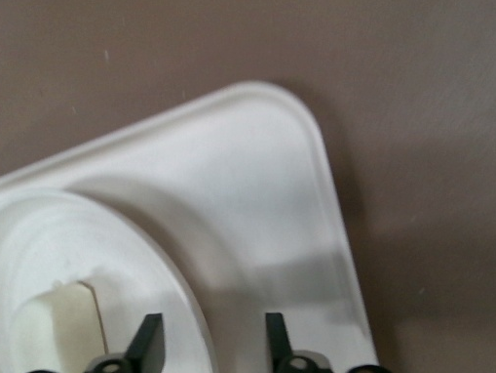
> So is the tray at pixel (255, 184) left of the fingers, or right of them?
The tray at pixel (255, 184)? right.
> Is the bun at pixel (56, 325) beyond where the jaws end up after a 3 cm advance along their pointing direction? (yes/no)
yes
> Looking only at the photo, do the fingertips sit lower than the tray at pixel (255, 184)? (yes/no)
Yes.
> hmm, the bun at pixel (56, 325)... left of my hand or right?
I'm going with left.
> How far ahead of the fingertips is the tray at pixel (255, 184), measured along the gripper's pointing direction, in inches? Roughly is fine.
Approximately 1 in.
